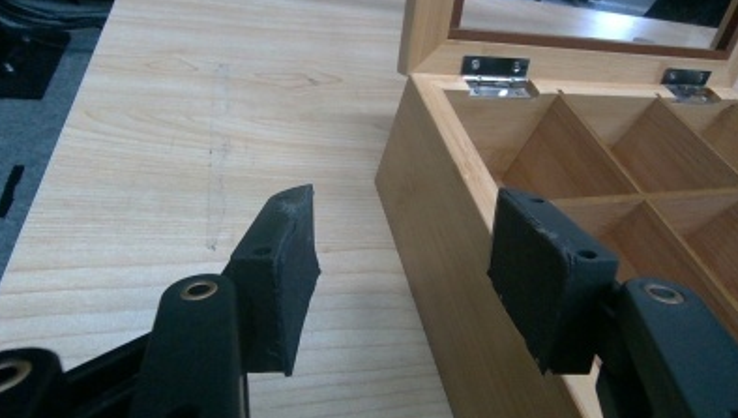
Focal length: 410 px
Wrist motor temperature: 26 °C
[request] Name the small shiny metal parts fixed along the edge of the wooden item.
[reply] They are hinges.
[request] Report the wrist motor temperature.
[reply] 26 °C
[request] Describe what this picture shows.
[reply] A black two-fingered gripper is held over a pale wood-grain surface, with one finger over the side of a wooden box divided into compartments.
[request] distance between the tea box near <439, 197> and pixel <549, 338>? Round it.
[reply] 0.09 metres.
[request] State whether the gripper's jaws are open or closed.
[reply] The gripper's jaws are open.
[request] Which one is closer up, pixel <414, 334> or pixel <332, 175>?
[reply] Pixel <414, 334>.
[request] Pixel <338, 248> vs the tea box near <439, 197>, which is nearer the lens?
[reply] The tea box near <439, 197>.
